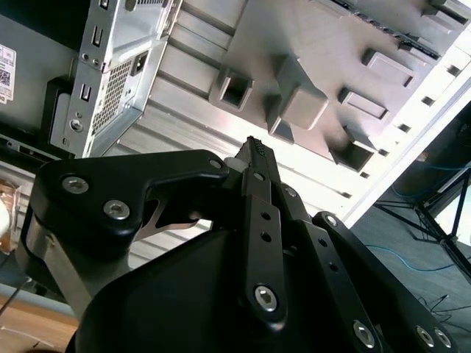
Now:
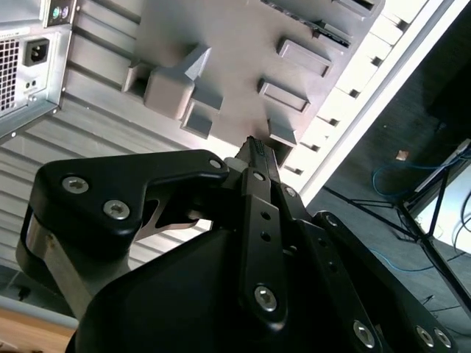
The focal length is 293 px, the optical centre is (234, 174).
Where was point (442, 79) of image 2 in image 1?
hidden
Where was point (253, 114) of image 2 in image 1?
[331, 121]
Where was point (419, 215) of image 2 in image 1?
[439, 215]
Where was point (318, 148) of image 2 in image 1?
[387, 153]
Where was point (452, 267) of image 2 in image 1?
hidden
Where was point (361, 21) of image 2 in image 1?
[447, 34]
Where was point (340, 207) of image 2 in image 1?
hidden
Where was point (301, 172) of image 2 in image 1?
[367, 176]
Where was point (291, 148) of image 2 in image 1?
[371, 153]
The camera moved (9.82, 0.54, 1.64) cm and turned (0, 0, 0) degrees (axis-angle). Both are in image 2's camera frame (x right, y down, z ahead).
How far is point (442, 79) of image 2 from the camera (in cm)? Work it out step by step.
Same point in image 1: hidden, so can't triangulate
Depth by eye ≈ 110.2 cm
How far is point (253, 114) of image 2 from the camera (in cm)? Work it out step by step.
Same point in image 1: (331, 121)
Lens distortion: small
Corrected for the turn = (331, 121) rotated by (0, 0, 0) degrees = (331, 121)
Disparity in x = 331 − 253 = 78 px
Pixels from centre = 331 − 234 = 97 px
Depth = (focal length × move right − pixels from centre × move ahead) / disparity = (293 × 9.82 − 97 × 1.64) / 78 = (2877.26 − 159.08) / 78 = 2718.18 / 78 = 34.8 cm
